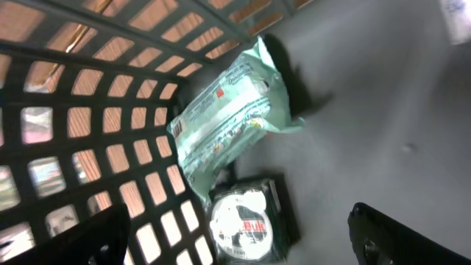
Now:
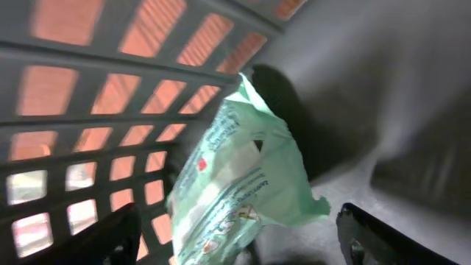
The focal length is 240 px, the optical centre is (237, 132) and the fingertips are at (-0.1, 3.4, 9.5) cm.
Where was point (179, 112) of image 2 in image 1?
[205, 55]
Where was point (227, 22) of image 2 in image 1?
[265, 1]
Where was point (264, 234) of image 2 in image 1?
[243, 156]
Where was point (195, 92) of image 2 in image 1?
[224, 41]
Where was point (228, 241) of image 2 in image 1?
[231, 145]
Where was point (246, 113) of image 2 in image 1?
[256, 64]
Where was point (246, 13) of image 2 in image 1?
out of view
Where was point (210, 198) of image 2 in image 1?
[225, 115]
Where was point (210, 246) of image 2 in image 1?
[219, 147]
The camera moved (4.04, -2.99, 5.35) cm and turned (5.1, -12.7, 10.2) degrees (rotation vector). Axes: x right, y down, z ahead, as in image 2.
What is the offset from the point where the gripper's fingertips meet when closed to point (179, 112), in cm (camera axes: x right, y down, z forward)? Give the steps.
Same point in image 1: (205, 55)
Lens distortion: small
Without the rotation = (205, 55) rotated by (-5.1, 12.7, -10.2) degrees = (247, 81)
Parallax in x = 247 - 179 = 68 px
Pixels from centre = 247 - 237 = 10 px
Depth = (focal length × move right - pixels from centre × move ahead) / parallax = (240 × 4.04 - 10 × 5.35) / 68 = (969.6 - 53.5) / 68 = 916.1 / 68 = 13.5 cm
Right of the camera = (x - centre x) × depth / focal length = (179 - 237) × 13.5 / 240 = -3.3 cm
Down from the camera = (y - centre y) × depth / focal length = (112 - 132) × 13.5 / 240 = -1.1 cm
From the fingertips = (right, down, depth) - fingertips = (-3.3, -1.1, 13.5) - (-0.1, 3.4, 9.5) = (-3.2, -4.5, 4.0) cm
Is that point where the fingertips would close? no
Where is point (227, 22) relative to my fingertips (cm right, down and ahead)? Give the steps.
Same point in image 1: (265, 1)
Lens distortion: small
Without the rotation = (265, 1) rotated by (-5.1, 12.7, -10.2) degrees = (296, 15)
Parallax in x = 296 - 227 = 69 px
Pixels from centre = 296 - 237 = 59 px
Depth = (focal length × move right - pixels from centre × move ahead) / parallax = (240 × 4.04 - 59 × 5.35) / 69 = (969.6 - 315.65) / 69 = 653.95 / 69 = 9.5 cm
Right of the camera = (x - centre x) × depth / focal length = (227 - 237) × 9.5 / 240 = -0.4 cm
Down from the camera = (y - centre y) × depth / focal length = (22 - 132) × 9.5 / 240 = -4.4 cm
From the fingertips = (right, down, depth) - fingertips = (-0.4, -4.4, 9.5) - (-0.1, 3.4, 9.5) = (-0.3, -7.8, 0.0) cm
Is that point where the fingertips would close? no
